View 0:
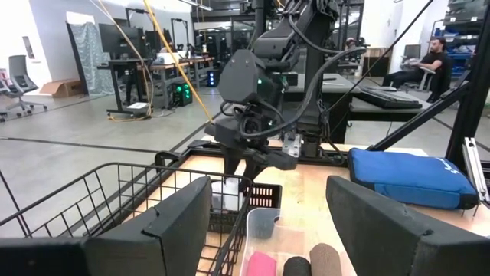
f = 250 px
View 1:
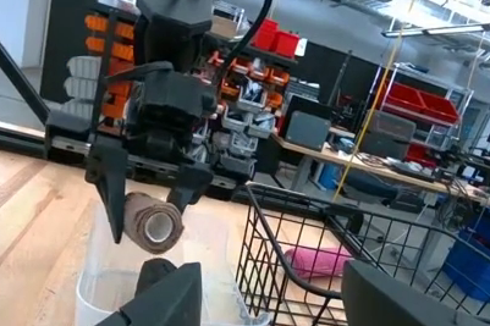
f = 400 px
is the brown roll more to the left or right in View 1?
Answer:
left
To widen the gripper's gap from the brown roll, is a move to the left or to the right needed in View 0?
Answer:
left
